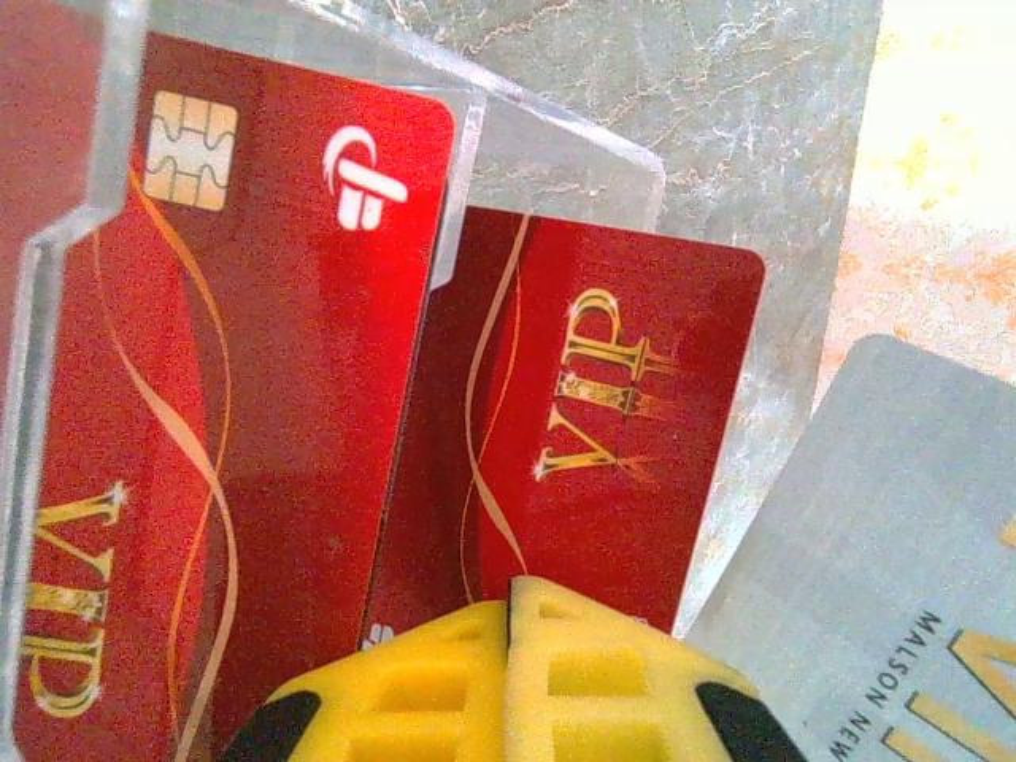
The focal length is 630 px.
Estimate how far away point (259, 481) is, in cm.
8.1
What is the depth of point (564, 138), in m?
0.170
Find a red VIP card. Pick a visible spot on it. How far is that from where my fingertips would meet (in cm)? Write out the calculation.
Where the fingertips would meet: at (508, 613), depth ~ 9.4 cm
Red VIP card: at (242, 321), depth ~ 7.7 cm
Forward = object depth - fingertip depth = 7.7 - 9.4 = -1.7 cm
Right of the fingertips ~ -3.3 cm
Down from the fingertips ~ -4.2 cm
Distance = sqrt(forward**2 + right**2 + down**2) = sqrt((-1.7)**2 + (-3.3)**2 + (-4.2)**2) = 5.6 cm
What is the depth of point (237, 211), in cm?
7.5
